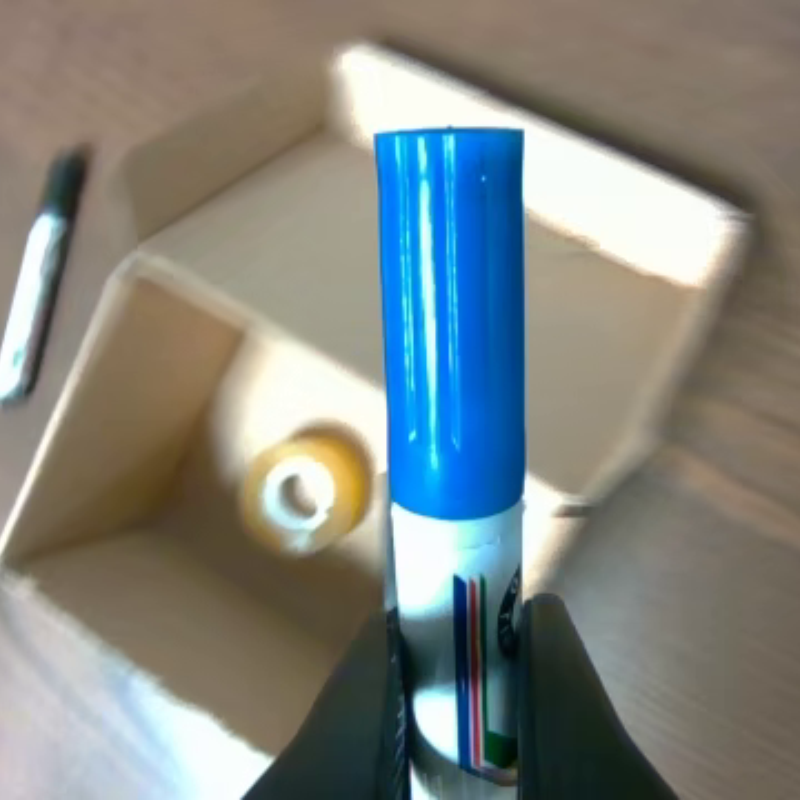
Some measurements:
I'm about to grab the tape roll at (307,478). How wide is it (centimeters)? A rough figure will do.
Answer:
6 cm
